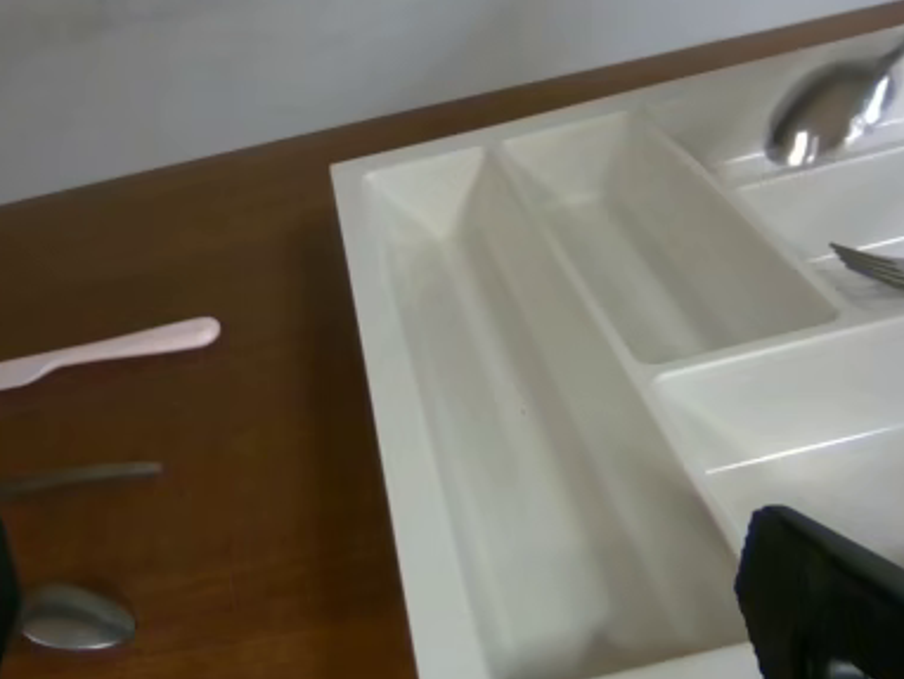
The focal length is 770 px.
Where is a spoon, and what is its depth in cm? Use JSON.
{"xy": [74, 621], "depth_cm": 27.9}
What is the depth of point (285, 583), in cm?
28.4
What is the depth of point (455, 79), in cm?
59.7
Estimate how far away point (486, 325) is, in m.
0.382
